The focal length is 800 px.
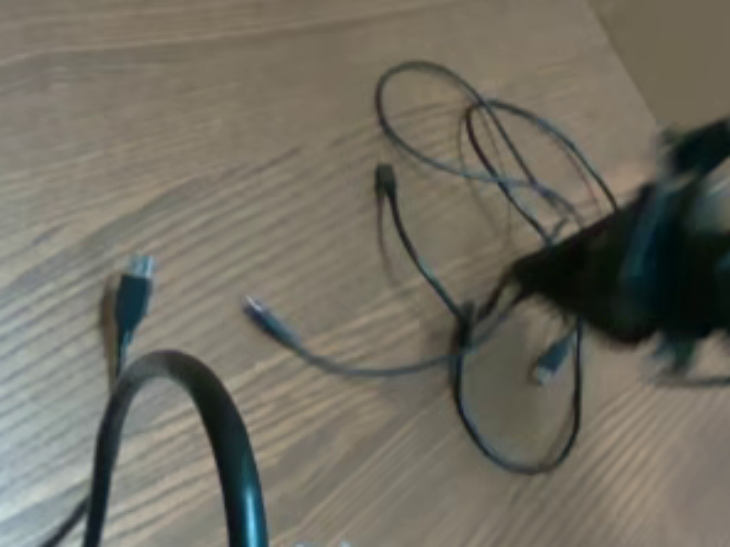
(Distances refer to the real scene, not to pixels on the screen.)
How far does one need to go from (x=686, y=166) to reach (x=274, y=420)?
0.274 m

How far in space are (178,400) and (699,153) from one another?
0.322 m

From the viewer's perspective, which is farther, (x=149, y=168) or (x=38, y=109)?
(x=149, y=168)

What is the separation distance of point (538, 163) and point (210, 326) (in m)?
0.395

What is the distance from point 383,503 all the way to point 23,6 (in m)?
0.372

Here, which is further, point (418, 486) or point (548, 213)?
point (548, 213)

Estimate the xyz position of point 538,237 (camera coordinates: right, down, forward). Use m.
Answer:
(0.144, -0.029, 0.705)

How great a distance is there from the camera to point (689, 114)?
2.947 feet

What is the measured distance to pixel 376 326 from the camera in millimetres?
547

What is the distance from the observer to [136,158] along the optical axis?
0.475 meters

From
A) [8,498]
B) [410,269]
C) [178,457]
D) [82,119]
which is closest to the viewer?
[8,498]

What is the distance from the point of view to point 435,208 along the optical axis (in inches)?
24.89

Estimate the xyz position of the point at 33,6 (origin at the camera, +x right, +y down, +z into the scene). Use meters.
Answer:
(-0.200, -0.161, 0.470)

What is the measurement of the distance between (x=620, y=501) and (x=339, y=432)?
0.272m

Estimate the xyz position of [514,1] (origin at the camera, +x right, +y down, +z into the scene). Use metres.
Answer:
(0.142, -0.266, 0.827)

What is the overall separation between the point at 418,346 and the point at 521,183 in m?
0.222

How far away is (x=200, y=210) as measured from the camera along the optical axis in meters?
0.491

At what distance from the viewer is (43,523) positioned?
361mm

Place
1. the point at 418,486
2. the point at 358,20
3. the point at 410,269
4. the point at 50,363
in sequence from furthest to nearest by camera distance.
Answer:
the point at 358,20 > the point at 410,269 > the point at 418,486 > the point at 50,363

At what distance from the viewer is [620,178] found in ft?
2.712

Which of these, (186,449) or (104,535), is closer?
(104,535)

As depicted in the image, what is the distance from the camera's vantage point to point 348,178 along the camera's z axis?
584 millimetres

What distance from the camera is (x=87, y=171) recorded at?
0.451m
